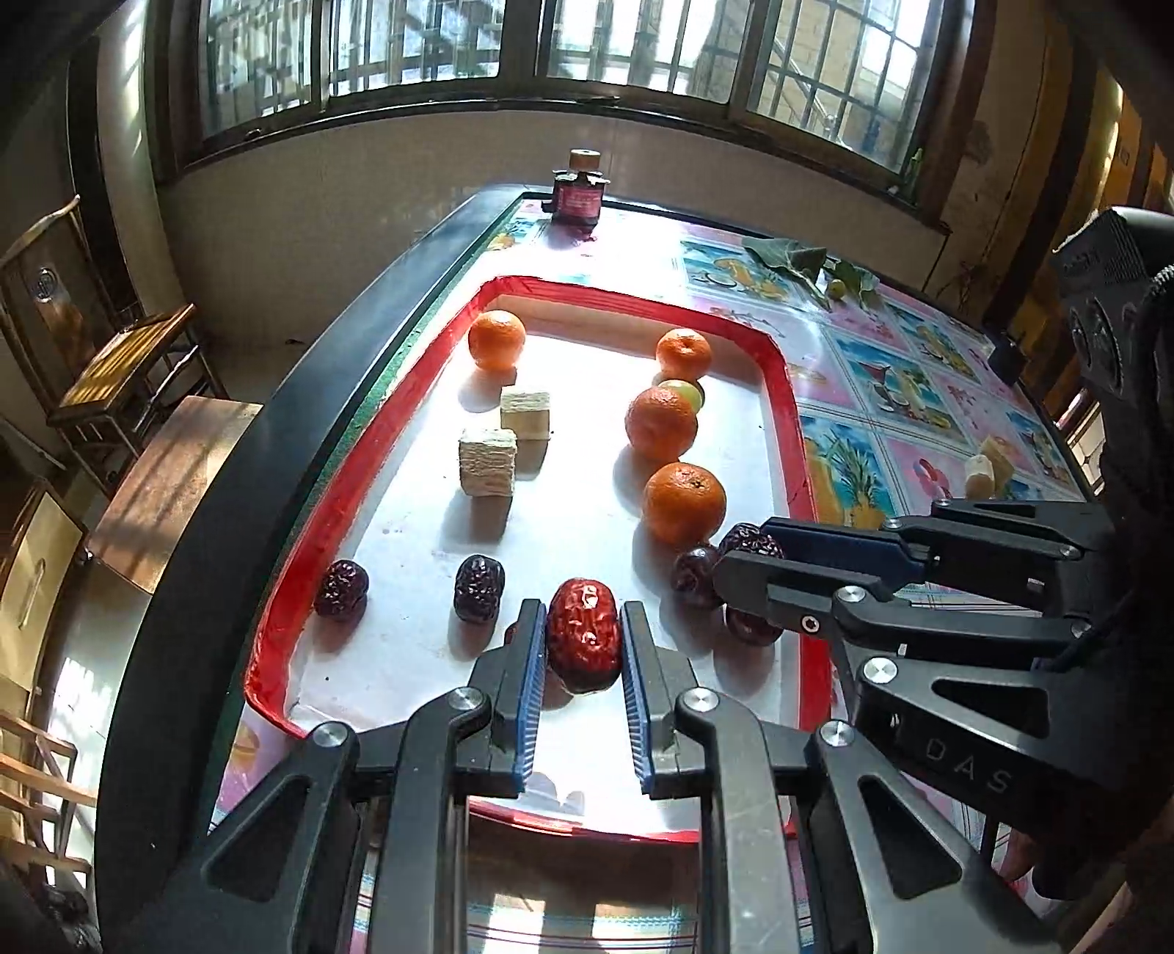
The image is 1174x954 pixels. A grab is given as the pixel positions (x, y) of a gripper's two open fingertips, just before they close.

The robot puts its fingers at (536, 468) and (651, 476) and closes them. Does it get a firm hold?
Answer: No

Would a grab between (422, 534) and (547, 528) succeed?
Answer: No

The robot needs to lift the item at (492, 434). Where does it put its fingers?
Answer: [[438, 476], [537, 481]]

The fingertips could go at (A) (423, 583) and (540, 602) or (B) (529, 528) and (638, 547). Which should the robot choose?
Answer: A

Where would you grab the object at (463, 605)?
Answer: [[433, 588], [528, 603]]

